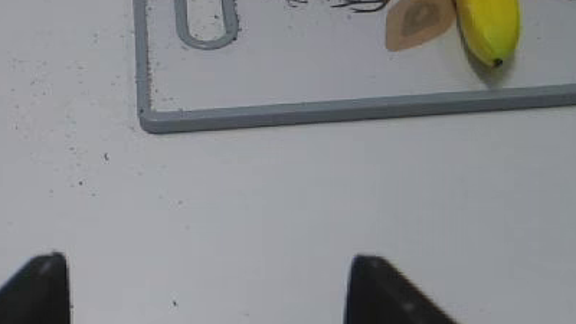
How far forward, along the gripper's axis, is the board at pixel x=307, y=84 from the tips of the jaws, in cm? 31.6 cm
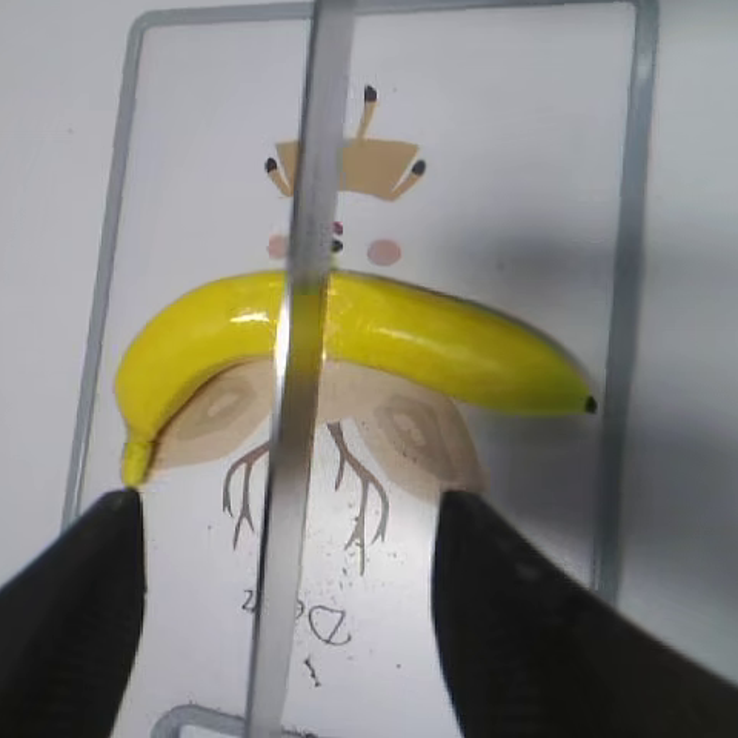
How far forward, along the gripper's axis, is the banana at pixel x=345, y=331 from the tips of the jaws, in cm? 15.6 cm
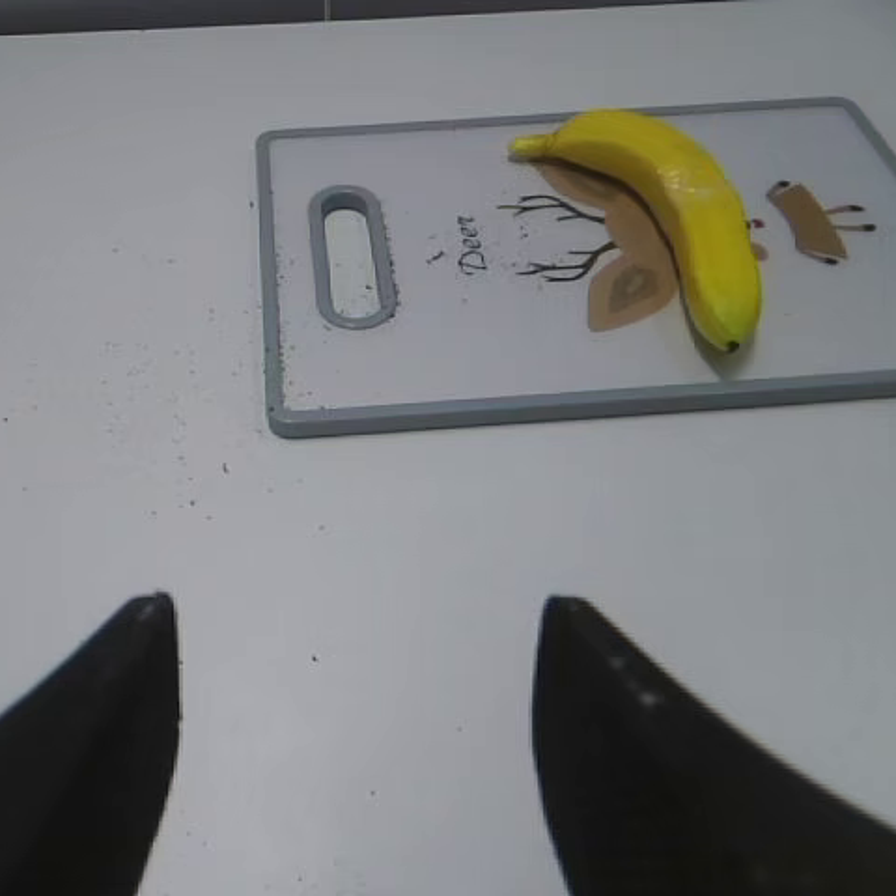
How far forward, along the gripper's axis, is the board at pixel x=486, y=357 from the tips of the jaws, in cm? 32.6 cm
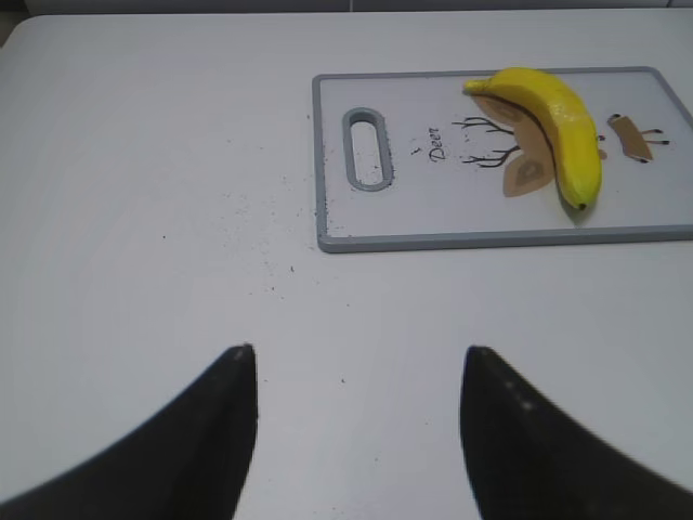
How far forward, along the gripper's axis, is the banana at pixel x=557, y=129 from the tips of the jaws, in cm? 36.4 cm
